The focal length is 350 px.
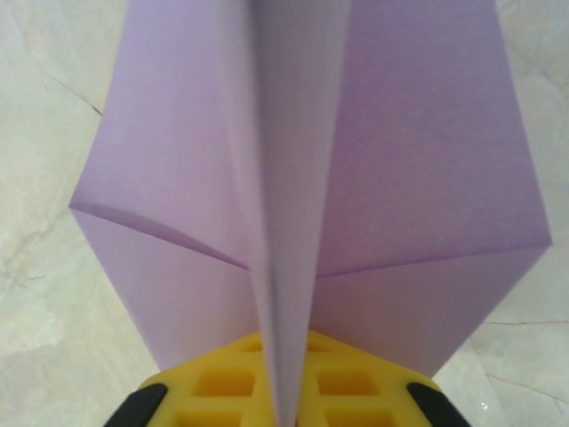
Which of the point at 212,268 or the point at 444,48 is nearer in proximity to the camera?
the point at 444,48

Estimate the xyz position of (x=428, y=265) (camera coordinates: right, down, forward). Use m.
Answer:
(0.040, 0.014, 0.094)

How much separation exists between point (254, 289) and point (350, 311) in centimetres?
2.9

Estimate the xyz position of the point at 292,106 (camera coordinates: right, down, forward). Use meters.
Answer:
(0.003, -0.028, 0.092)

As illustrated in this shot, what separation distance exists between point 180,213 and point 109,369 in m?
0.063

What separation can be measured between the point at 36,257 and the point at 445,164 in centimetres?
13.1

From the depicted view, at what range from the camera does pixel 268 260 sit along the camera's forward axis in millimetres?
102

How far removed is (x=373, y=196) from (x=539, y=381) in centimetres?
6.7

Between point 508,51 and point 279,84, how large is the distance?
2.16 inches

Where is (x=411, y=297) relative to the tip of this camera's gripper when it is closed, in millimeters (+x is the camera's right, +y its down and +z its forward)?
(35, -12, 3)

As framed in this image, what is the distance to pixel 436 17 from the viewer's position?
0.083 m

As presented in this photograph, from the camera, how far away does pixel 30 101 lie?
107 mm

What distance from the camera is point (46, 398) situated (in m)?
0.128

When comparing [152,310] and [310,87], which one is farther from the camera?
[152,310]

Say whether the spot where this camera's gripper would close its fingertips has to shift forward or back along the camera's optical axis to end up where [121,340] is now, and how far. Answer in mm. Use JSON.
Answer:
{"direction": "forward", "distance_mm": 24}

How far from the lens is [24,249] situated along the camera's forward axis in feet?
0.386

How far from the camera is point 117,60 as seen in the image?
3.90 inches

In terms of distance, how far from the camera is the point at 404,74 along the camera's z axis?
3.41 inches

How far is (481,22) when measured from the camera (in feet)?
0.266

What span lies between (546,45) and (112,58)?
11.1cm

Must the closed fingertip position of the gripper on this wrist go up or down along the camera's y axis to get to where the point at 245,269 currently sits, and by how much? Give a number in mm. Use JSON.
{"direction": "up", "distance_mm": 19}

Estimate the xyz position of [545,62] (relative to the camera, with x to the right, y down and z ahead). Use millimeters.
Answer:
(61, -35, 80)

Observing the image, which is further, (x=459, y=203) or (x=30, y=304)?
(x=30, y=304)

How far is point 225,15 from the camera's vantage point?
0.090 meters

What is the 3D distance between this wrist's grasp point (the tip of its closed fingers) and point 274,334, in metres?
0.011
